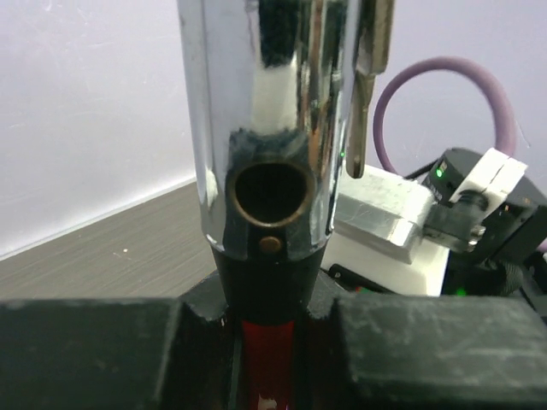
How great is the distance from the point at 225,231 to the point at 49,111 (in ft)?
2.01

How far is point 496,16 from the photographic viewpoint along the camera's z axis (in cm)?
50.1

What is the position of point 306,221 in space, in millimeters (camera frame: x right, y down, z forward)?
(6, 3, 63)

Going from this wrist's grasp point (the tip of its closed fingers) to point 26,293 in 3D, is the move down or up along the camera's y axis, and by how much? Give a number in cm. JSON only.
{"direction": "down", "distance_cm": 12.1}

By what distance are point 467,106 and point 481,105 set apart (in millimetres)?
22

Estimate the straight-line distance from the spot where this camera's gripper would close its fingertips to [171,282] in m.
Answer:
0.49

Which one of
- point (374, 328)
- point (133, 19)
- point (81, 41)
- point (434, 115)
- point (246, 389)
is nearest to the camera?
point (374, 328)

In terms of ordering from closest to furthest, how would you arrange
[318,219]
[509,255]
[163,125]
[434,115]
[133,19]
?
[318,219] < [509,255] < [133,19] < [434,115] < [163,125]

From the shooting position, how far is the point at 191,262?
2.074 ft

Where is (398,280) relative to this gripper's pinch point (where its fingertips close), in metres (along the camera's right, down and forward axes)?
(0.071, 0.024, 0.035)

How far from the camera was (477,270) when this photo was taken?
212 millimetres

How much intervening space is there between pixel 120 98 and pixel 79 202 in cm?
22.0

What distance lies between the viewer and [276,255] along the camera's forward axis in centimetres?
6.5

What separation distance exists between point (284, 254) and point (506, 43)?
2.035ft

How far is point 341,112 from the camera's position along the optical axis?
0.06 metres

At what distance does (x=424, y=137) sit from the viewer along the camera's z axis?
2.082ft

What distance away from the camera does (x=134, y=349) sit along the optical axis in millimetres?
32

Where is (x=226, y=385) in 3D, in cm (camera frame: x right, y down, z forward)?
(-1.0, 3.9, 7.2)

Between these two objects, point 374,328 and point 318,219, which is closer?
point 374,328

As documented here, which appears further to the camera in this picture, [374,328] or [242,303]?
[242,303]

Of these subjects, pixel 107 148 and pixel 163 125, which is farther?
pixel 163 125

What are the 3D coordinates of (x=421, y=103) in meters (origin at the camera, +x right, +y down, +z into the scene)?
(0.274, -0.190, 0.616)

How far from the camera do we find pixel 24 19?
46.0cm

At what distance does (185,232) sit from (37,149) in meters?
0.29

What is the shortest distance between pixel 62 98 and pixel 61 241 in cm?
25.9

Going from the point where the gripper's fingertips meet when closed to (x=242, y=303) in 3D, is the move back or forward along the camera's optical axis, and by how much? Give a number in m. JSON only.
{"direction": "back", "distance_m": 0.073}

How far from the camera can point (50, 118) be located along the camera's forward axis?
0.54 meters
